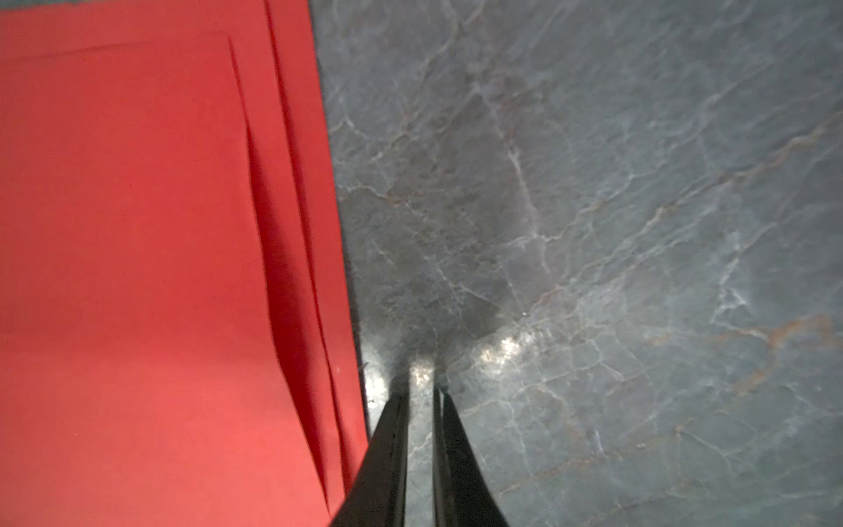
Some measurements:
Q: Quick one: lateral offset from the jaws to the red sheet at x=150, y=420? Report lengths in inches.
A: 3.6 in left
